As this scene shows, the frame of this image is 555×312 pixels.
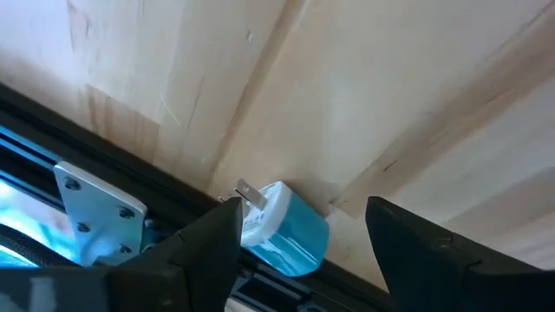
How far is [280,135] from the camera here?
4.58 inches

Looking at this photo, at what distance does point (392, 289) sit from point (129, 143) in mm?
138

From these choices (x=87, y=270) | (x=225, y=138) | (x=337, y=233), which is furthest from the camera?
(x=337, y=233)

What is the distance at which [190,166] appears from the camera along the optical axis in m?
0.145

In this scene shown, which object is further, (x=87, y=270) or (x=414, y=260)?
(x=414, y=260)

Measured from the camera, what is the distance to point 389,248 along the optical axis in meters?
0.087

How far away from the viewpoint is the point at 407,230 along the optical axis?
7.7 cm

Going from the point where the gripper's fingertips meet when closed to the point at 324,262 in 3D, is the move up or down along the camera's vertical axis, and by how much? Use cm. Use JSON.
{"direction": "down", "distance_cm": 4.1}

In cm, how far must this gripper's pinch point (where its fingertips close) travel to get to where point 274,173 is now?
2.8

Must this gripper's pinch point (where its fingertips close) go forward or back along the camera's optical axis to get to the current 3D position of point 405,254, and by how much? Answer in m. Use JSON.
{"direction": "back", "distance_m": 0.031}

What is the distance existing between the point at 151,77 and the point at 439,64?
0.347ft

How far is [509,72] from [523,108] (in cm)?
1.4

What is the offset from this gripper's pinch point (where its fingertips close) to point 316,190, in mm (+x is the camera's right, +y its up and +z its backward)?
(7, 4, -21)

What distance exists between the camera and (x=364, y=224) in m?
0.137

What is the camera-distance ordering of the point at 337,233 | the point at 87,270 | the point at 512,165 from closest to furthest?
the point at 87,270 → the point at 512,165 → the point at 337,233

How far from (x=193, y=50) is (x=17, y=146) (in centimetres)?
12.0

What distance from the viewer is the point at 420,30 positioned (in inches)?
3.09

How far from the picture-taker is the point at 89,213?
0.156m

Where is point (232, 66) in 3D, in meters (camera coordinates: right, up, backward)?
(-0.017, 0.034, -0.102)

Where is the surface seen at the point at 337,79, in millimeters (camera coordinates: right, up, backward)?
(19, 27, -94)

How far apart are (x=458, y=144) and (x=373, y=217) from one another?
39 millimetres

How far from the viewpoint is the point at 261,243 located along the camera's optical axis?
0.382 feet

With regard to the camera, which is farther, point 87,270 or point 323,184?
point 323,184

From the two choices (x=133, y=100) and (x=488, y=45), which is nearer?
(x=488, y=45)

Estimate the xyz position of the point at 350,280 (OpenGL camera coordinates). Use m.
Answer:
(0.042, -0.072, -0.165)

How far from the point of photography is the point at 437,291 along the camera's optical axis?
6.6 cm

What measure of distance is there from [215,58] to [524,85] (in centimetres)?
9.7
